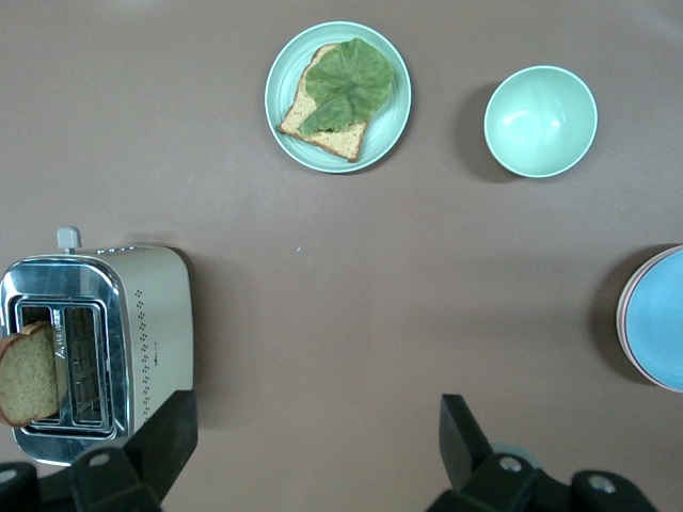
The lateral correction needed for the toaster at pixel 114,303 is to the left.
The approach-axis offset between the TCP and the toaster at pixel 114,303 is 28.9 centimetres.
